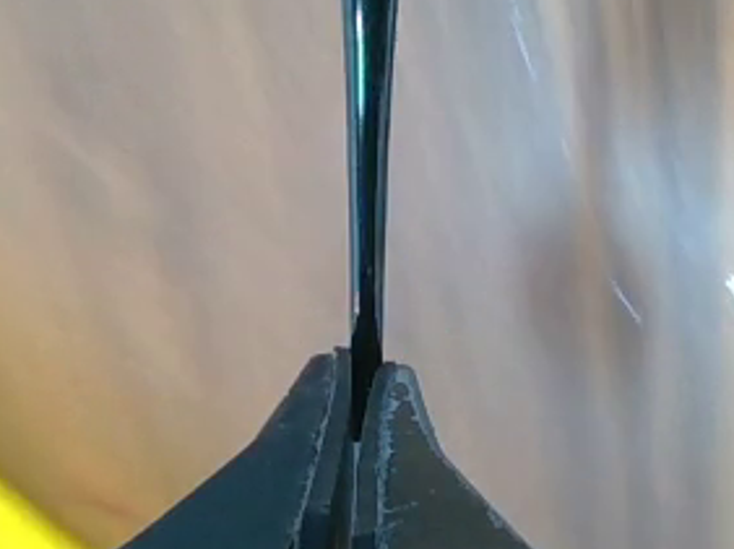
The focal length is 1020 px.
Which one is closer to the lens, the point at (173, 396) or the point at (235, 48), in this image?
point at (235, 48)
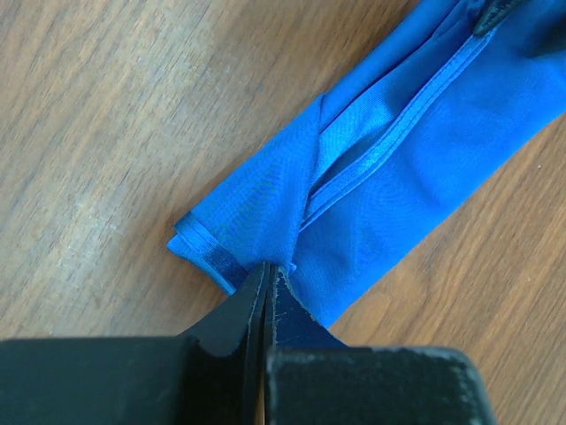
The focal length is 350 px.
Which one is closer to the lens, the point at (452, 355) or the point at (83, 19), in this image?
point at (452, 355)
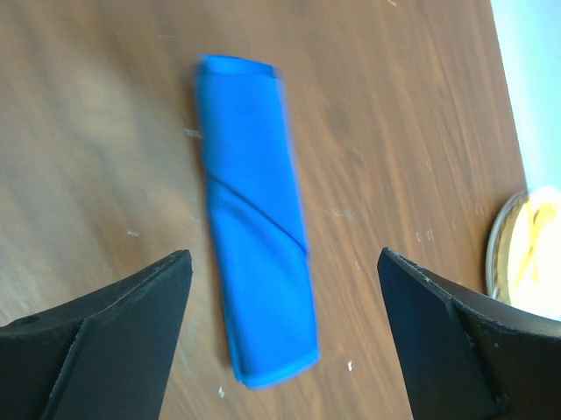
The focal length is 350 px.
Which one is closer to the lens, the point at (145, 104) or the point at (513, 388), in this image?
point at (513, 388)
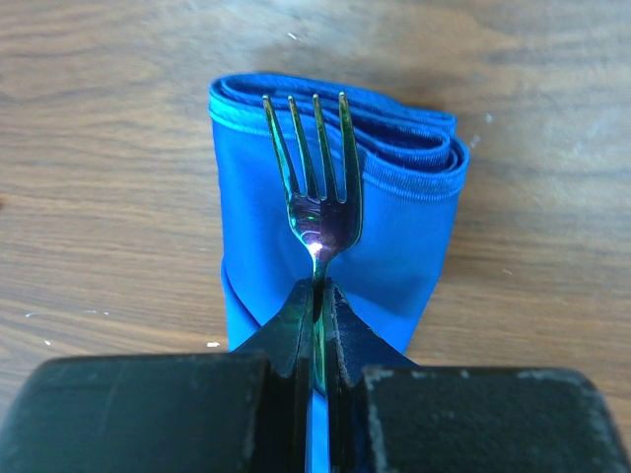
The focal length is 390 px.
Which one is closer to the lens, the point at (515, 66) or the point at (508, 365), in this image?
point at (515, 66)
